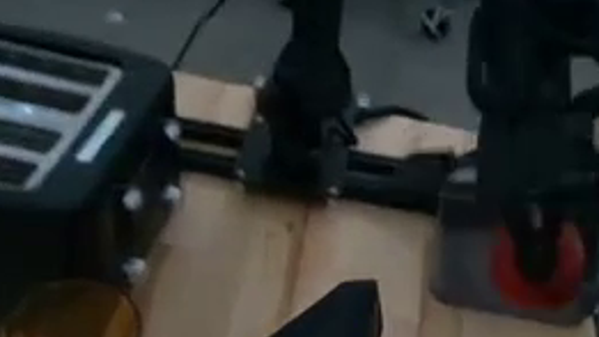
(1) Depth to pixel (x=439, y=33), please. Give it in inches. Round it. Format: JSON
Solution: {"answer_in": 113}
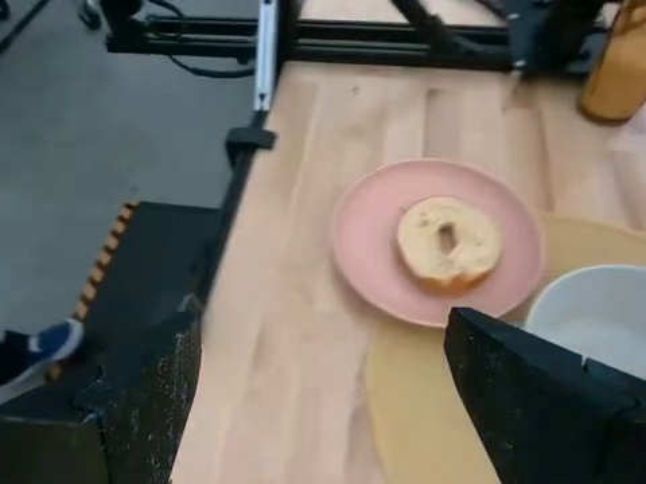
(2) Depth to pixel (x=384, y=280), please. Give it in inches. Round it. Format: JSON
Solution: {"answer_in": 17}
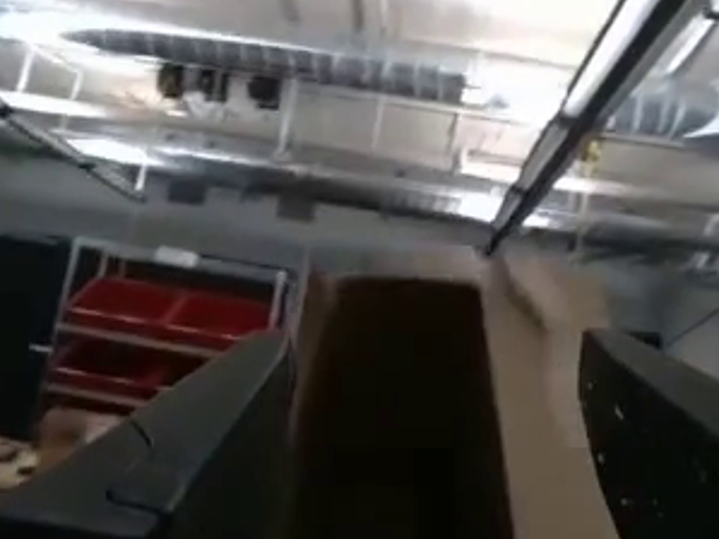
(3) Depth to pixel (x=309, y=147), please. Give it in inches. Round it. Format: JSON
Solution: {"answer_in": 178}
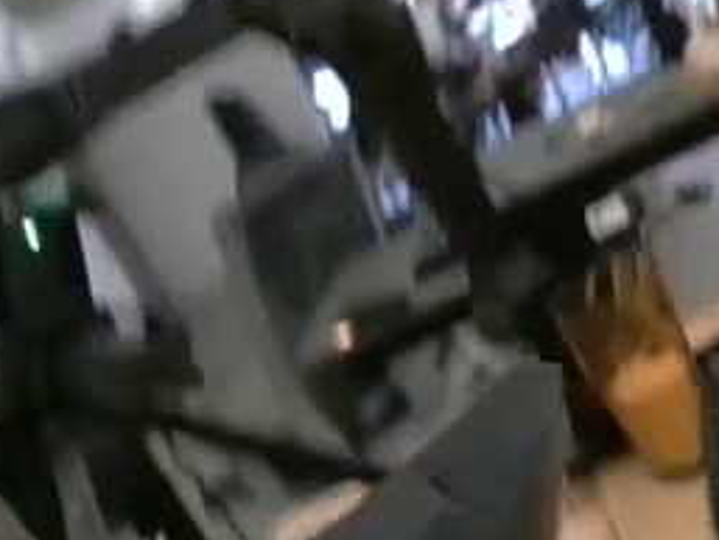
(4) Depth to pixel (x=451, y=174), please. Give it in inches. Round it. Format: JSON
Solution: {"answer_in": 28}
